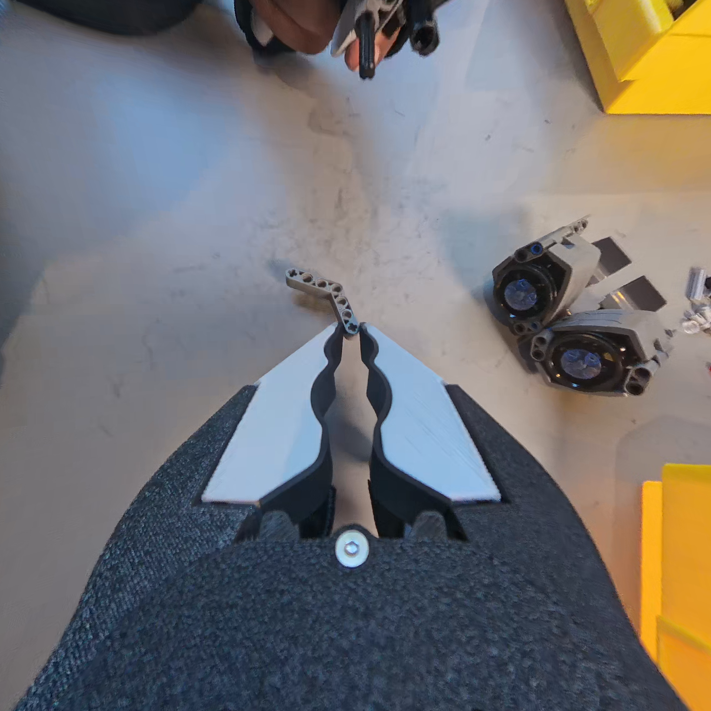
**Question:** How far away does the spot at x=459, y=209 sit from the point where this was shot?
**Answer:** 19.3cm

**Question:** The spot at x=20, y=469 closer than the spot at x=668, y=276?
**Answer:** yes

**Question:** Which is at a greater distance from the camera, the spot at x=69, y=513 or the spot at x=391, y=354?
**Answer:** the spot at x=69, y=513

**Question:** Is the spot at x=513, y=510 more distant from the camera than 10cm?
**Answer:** no

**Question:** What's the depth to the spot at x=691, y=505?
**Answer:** 12.3cm

